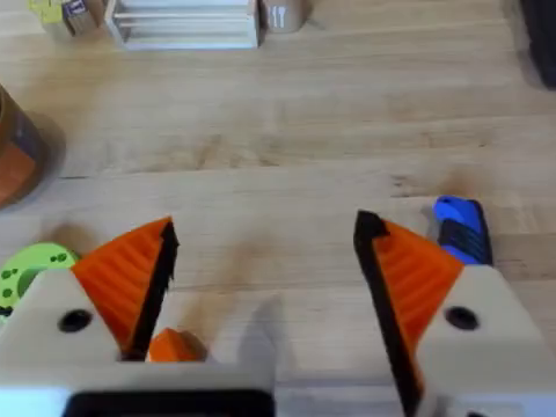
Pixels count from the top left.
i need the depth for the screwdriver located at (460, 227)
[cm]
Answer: Approximately 39.7 cm.
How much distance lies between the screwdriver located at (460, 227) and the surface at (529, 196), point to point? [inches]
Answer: Roughly 4.1 in in a straight line.
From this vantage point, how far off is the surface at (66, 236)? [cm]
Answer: The depth is 43.7 cm.
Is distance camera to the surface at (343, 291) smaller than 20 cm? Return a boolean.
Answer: false
